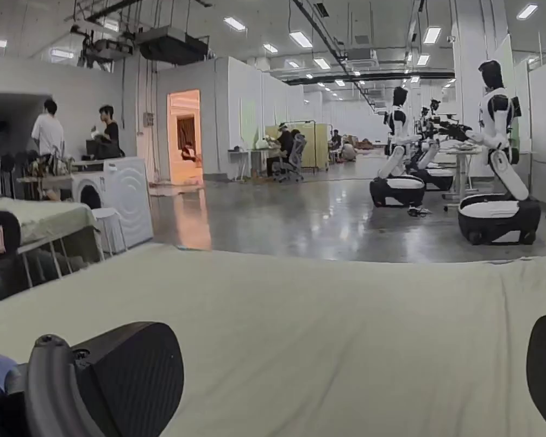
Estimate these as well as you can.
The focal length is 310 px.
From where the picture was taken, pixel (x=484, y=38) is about 417.4 cm away.
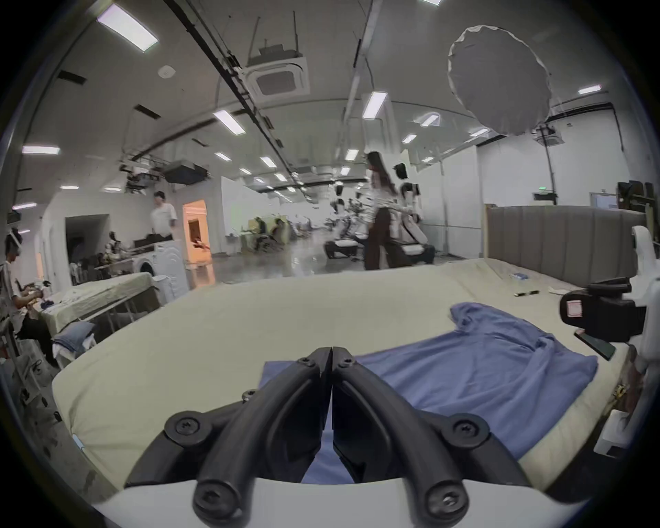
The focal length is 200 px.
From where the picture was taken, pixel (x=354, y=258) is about 377.1 cm away.
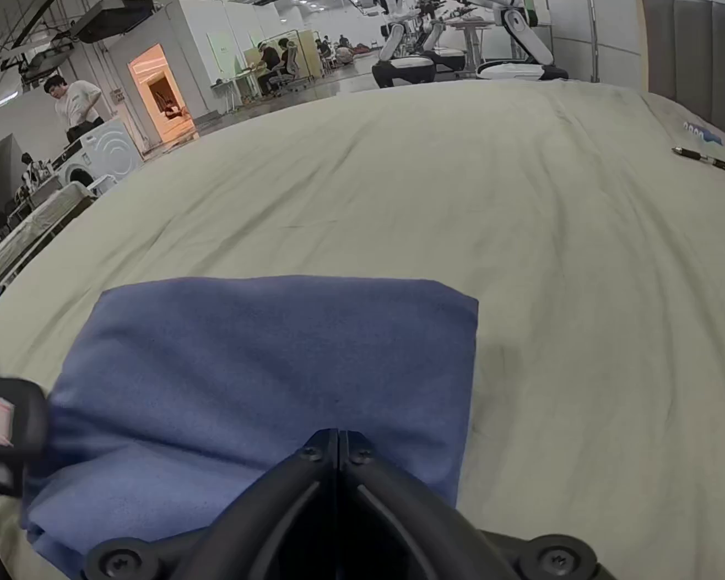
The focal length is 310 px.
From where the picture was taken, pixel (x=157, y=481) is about 9.7 cm away.
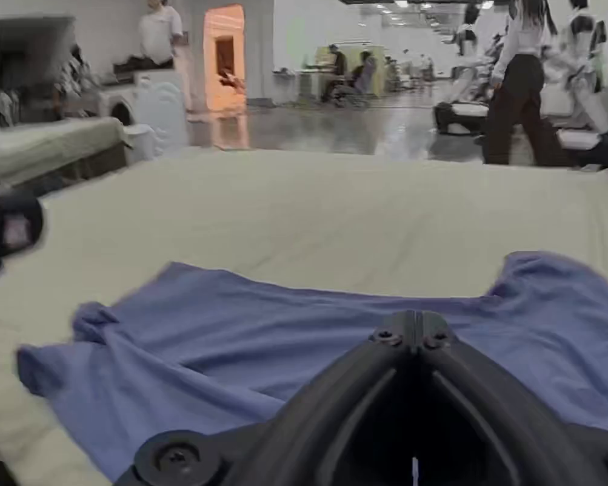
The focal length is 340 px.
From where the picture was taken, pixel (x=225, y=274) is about 51.3 cm away.
